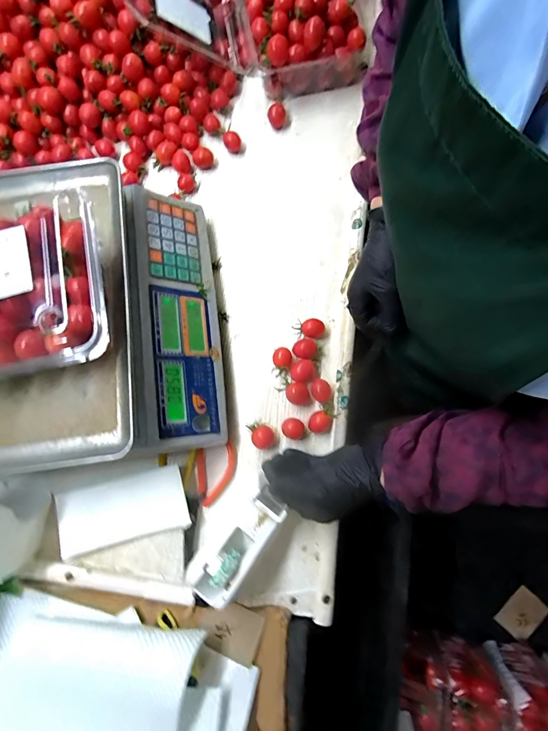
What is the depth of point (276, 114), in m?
0.52
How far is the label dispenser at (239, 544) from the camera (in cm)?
37.1
